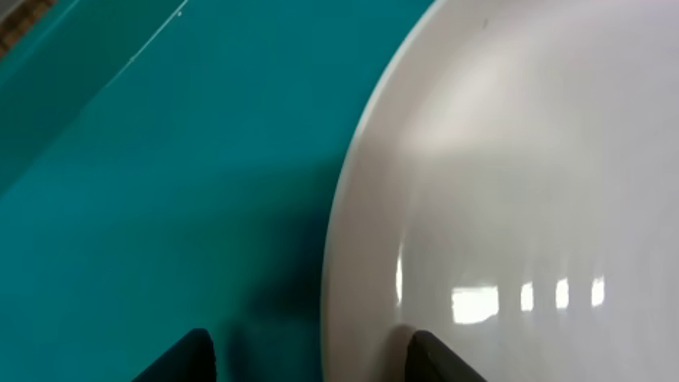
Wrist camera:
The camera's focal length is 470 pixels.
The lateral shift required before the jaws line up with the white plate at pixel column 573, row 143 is 0.060 m to the right.
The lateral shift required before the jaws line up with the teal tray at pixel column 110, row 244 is 0.049 m to the left.
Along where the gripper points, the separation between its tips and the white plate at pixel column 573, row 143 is 0.029 m.
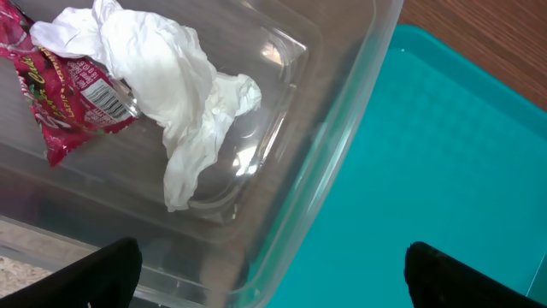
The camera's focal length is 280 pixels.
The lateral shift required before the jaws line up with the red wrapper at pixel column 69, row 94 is 0.124 m to the left.
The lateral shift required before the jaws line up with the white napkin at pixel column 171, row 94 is 0.060 m to the left.
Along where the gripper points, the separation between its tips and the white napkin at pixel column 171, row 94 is 0.092 m.
